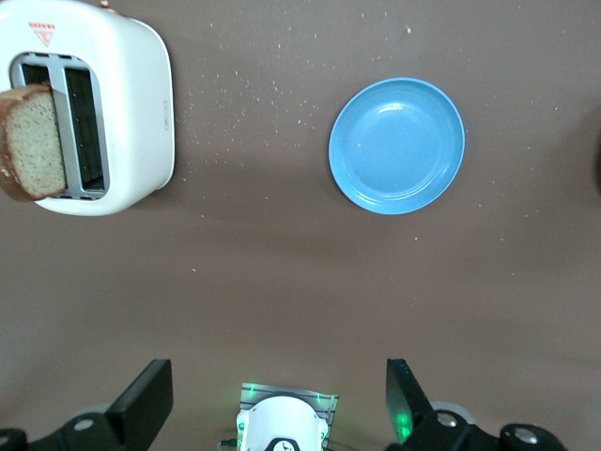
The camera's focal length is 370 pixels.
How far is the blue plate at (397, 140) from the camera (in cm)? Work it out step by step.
Actual size ≈ 19.5 cm
Edge pixels: (397, 79), (397, 213)
Apparent size = 213 - 79 = 134 px
Depth = focal length * actual size / apparent size = 370 * 19.5 / 134 = 53.8 cm
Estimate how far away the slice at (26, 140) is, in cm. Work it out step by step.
Actual size ≈ 10.5 cm
Edge pixels: (19, 88), (35, 199)
Apparent size = sqrt((35 - 19)^2 + (199 - 88)^2) = 112 px
Depth = focal length * actual size / apparent size = 370 * 10.5 / 112 = 34.7 cm
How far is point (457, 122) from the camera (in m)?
0.52
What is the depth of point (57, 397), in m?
0.73
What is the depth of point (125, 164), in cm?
40.1
